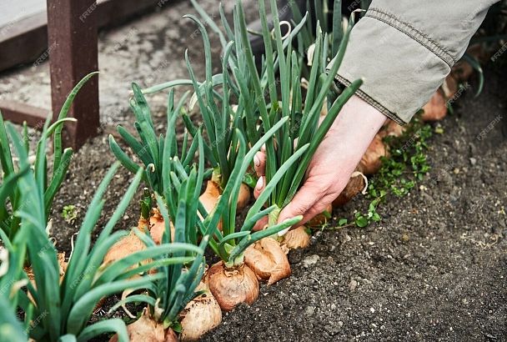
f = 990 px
gripper opening for the jacket cuff at (x=393, y=65) = 0.100m
estimated depth of the jacket cuff at (x=393, y=65) = 0.959m
